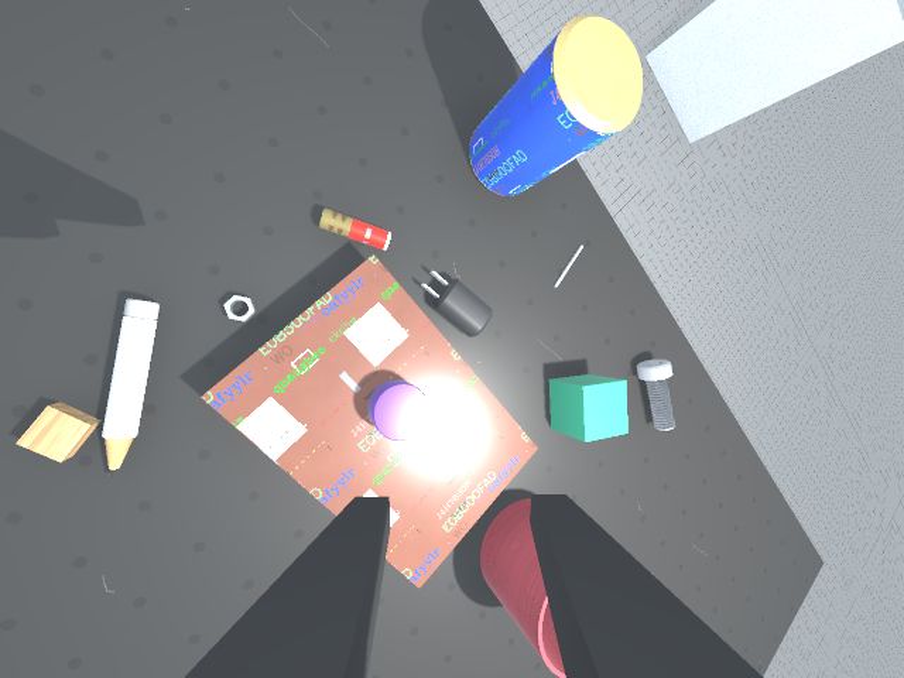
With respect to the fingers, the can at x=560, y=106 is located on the right.
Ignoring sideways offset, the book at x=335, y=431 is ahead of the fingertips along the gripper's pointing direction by 15.6 centimetres.
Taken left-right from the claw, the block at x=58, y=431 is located 22.6 centimetres to the left.
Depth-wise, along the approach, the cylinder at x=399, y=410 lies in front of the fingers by 15.4 centimetres.
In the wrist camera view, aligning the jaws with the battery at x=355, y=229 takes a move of 6.9 centimetres to the left and 5.2 centimetres up.
